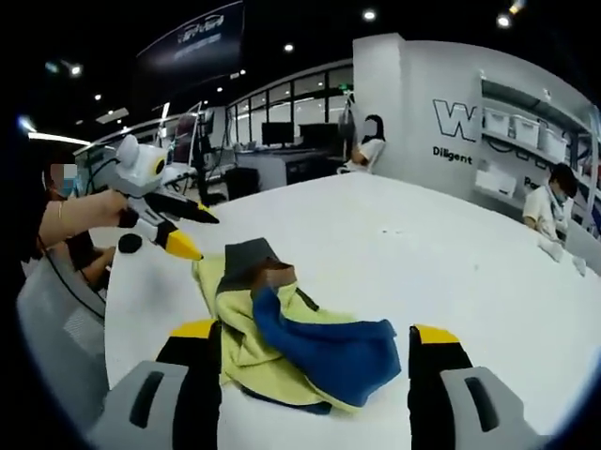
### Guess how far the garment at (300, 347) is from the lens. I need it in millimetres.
142 millimetres from the camera.

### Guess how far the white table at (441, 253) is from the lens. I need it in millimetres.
354 millimetres from the camera.

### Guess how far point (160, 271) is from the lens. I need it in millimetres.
300 millimetres from the camera.

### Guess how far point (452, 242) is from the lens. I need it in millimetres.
391 millimetres from the camera.

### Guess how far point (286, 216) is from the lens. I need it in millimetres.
519 millimetres from the camera.

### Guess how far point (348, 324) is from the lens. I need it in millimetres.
145 millimetres from the camera.

